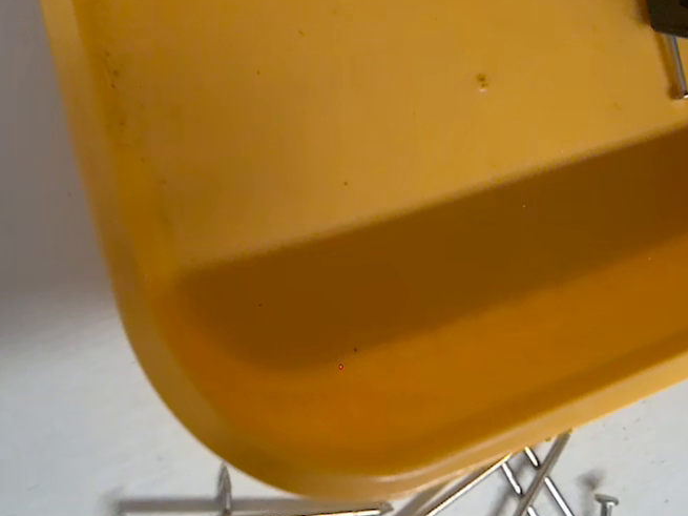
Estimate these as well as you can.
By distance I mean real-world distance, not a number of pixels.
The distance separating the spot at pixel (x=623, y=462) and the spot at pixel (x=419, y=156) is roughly 113 millimetres.
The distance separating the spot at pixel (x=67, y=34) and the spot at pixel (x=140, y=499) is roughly 114 millimetres.
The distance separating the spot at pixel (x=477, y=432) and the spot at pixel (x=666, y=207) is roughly 133 millimetres.
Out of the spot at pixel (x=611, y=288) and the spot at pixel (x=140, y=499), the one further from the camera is the spot at pixel (x=611, y=288).
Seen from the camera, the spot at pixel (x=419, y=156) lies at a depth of 214 millimetres.
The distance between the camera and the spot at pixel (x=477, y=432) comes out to 147 millimetres.
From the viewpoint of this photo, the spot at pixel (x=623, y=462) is 231 millimetres away.
